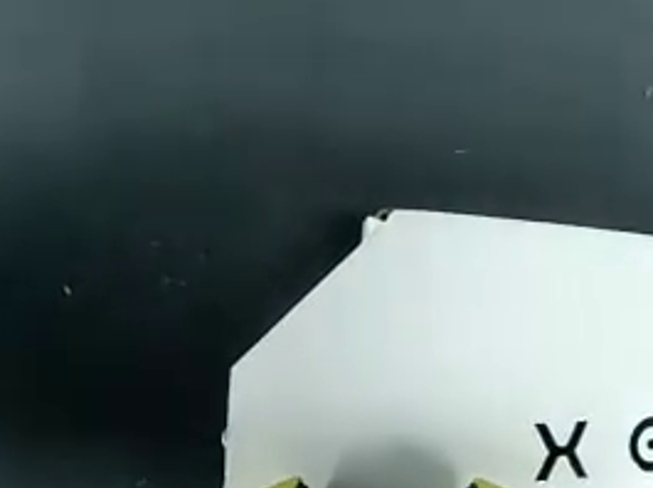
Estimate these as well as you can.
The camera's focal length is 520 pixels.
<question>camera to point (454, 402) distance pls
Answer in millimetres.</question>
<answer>107 mm</answer>
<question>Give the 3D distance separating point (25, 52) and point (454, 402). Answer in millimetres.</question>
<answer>209 mm</answer>
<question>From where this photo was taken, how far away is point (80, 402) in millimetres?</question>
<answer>172 mm</answer>
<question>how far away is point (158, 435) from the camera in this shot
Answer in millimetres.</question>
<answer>170 mm</answer>
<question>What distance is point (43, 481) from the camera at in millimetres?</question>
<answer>171 mm</answer>
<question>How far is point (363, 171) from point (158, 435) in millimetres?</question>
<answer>117 mm</answer>
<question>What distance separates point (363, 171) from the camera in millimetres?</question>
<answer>174 mm</answer>
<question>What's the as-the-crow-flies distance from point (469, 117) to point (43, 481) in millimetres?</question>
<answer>214 mm</answer>
